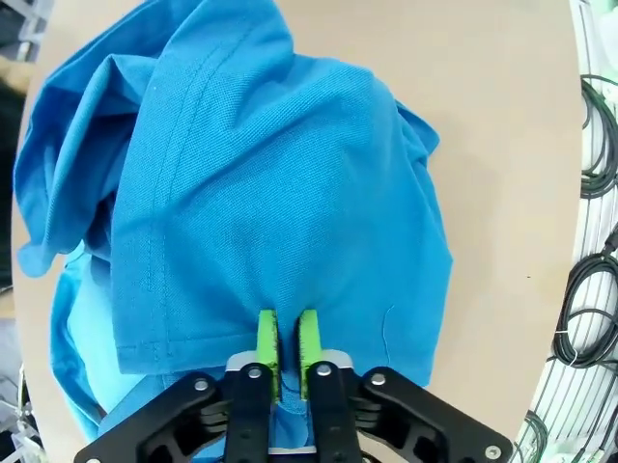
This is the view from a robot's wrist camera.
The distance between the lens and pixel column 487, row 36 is 255mm.
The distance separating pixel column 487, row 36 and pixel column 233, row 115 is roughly 271mm.
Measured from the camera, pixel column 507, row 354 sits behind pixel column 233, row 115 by 158mm.
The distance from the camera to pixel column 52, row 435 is 324mm.
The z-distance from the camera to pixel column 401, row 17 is 259mm.
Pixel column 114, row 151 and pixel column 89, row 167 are 15mm apart.
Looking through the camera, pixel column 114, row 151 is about 154mm away.
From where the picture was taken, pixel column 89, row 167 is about 146mm away.
